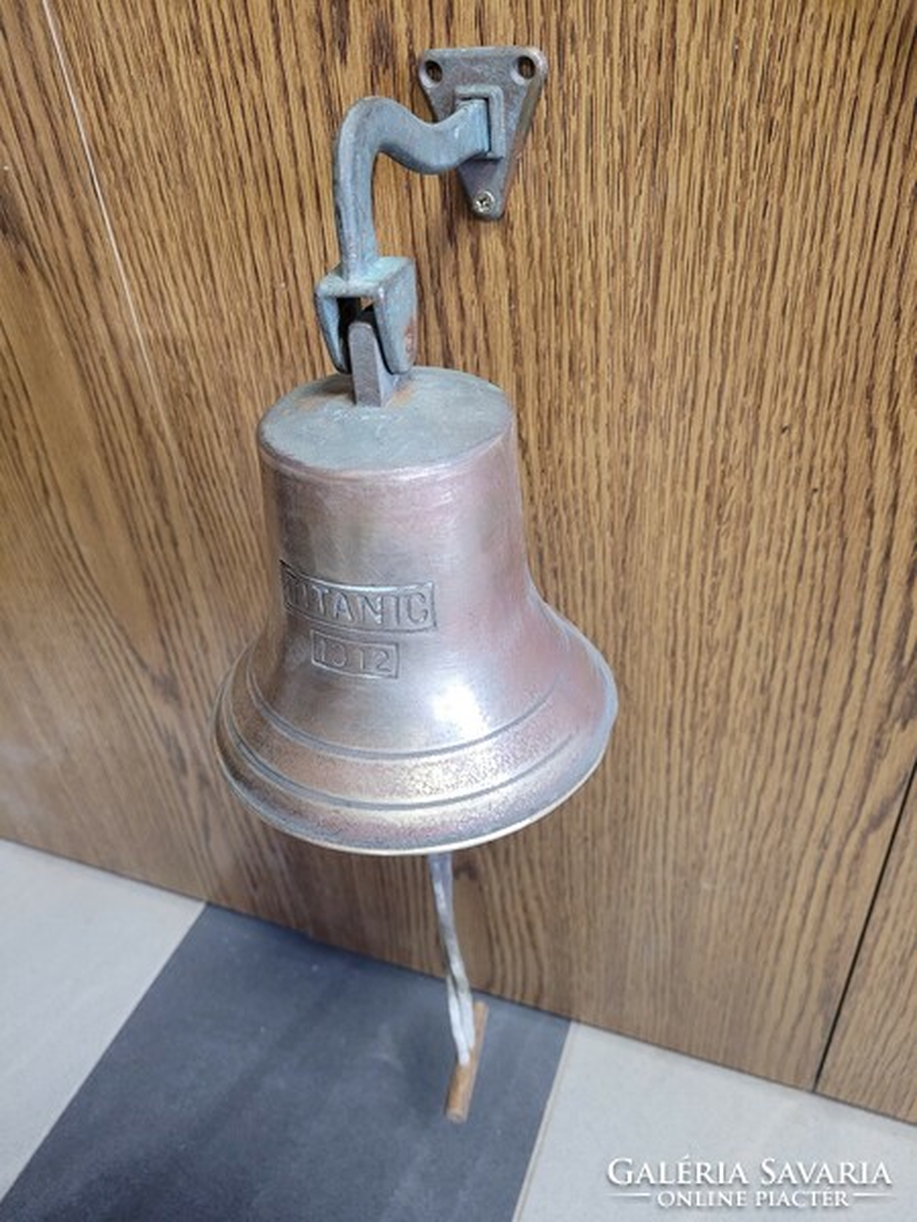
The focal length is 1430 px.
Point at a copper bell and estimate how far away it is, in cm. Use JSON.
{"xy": [404, 544], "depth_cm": 58.2}
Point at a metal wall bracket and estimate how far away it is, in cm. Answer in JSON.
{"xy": [443, 145], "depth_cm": 62.9}
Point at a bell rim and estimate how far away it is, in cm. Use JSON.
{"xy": [412, 842], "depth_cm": 60.6}
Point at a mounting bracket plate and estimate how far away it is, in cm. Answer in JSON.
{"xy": [504, 110], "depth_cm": 68.3}
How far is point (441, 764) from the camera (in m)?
0.614
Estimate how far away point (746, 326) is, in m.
0.722
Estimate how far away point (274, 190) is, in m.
0.763
